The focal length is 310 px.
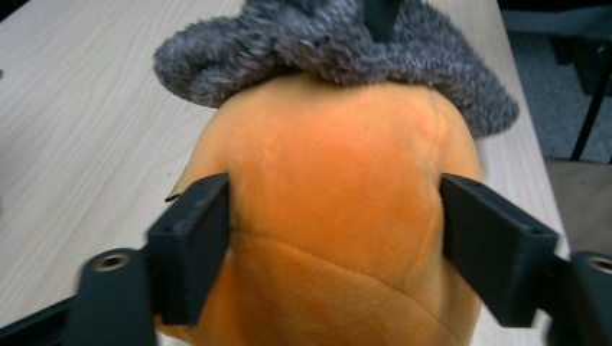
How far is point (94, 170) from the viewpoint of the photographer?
234 mm

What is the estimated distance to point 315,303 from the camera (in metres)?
0.074

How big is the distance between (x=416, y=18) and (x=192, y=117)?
191 mm

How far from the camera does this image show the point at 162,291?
0.061 meters

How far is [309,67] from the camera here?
0.098 m

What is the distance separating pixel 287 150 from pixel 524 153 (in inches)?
7.08

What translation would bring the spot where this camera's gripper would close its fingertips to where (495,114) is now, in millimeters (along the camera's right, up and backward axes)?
(74, 33, -24)

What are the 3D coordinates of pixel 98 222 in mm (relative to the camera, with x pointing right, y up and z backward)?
(-137, -33, -206)

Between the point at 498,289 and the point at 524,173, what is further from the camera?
the point at 524,173

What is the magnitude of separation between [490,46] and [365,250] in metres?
0.257

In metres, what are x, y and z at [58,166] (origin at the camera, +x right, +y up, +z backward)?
(-0.192, 0.005, -0.241)

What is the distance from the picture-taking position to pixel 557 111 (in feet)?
3.314

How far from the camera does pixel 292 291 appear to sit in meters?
0.076

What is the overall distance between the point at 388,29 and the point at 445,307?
84 millimetres

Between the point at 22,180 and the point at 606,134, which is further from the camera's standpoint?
the point at 606,134

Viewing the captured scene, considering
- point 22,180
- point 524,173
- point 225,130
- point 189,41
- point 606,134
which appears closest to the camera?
point 225,130

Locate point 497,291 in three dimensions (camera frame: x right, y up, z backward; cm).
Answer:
(4.1, -2.6, -6.7)

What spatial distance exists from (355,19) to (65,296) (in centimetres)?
21.1

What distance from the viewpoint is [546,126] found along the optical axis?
0.984 meters

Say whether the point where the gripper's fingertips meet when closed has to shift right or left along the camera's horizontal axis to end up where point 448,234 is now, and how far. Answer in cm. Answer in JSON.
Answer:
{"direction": "right", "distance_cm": 2.9}

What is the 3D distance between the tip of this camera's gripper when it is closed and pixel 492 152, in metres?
0.139

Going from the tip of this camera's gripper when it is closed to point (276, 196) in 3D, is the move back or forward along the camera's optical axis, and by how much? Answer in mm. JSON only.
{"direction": "back", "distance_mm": 33}

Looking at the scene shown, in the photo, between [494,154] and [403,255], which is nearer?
[403,255]

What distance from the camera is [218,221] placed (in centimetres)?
7.8

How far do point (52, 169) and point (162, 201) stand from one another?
0.350 feet

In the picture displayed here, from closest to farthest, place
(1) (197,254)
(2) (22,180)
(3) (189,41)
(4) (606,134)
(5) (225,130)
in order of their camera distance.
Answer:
(1) (197,254), (5) (225,130), (3) (189,41), (2) (22,180), (4) (606,134)

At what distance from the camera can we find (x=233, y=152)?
0.290ft
